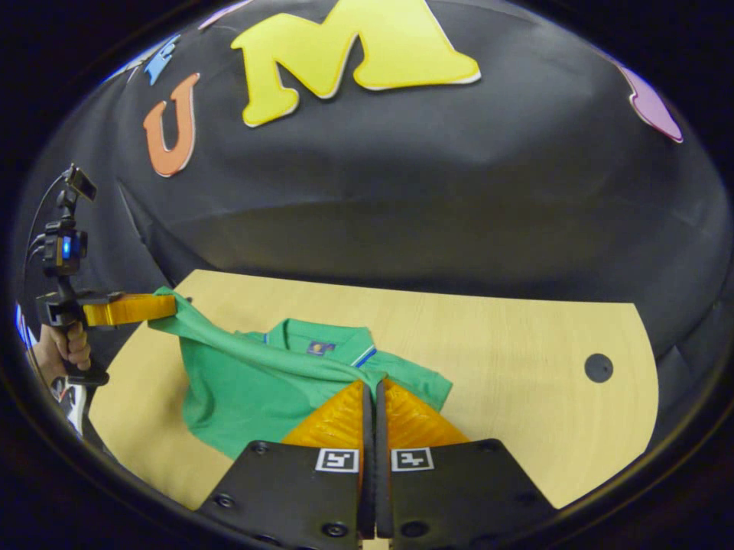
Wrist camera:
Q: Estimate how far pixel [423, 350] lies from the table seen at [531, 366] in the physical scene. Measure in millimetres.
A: It comes to 154 millimetres.
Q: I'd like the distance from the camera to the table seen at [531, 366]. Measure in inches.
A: 10 inches, roughly.
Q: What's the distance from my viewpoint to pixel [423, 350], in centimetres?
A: The camera is 31 centimetres from pixel [423, 350].
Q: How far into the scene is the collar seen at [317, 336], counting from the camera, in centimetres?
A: The collar seen at [317, 336] sits about 36 centimetres away.
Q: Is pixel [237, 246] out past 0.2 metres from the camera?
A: Yes.
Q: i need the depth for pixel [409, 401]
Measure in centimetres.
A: Its depth is about 11 centimetres.
